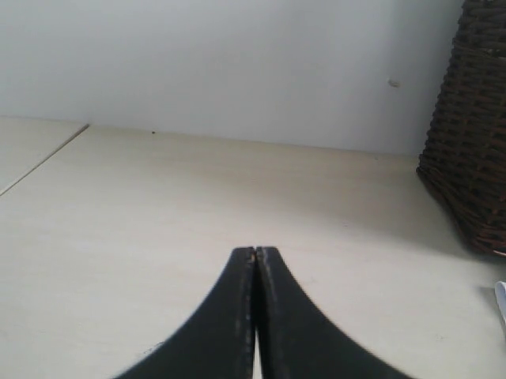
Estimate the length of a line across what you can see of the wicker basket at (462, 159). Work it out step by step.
Physical span ≈ 28.4 cm
Edge pixels: (461, 16), (461, 234)
Span in pixels = 234 − 16 = 218 px
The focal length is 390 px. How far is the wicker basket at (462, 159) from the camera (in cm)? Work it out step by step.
Depth = focal length × physical span / span in pixels = 390 × 28.4 / 218 = 50.8 cm
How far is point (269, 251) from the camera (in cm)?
11.2
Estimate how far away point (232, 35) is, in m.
0.621
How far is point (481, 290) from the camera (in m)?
0.404
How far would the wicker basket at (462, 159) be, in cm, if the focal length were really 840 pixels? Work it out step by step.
Depth = focal length × physical span / span in pixels = 840 × 28.4 / 218 = 109.4 cm
